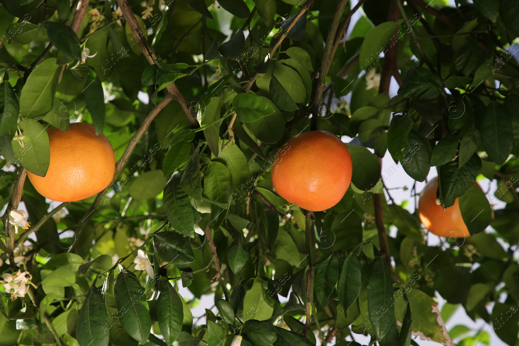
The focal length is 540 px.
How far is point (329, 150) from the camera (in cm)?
68.0
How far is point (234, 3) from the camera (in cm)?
73.3
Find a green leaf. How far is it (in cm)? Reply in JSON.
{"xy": [380, 298], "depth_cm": 64.2}
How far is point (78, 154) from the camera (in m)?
0.720
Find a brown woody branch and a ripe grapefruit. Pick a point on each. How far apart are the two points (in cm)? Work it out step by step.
Brown woody branch: pixel (126, 157), depth: about 72.7 cm
Ripe grapefruit: pixel (76, 164), depth: about 71.7 cm
Difference in the image plane: about 6.5 cm
Depth difference = 72.7 - 71.7 = 1.0 cm
Total distance = sqrt(difference in the image plane^2 + depth difference^2) = sqrt(6.5^2 + 1.0^2) = 6.6 cm
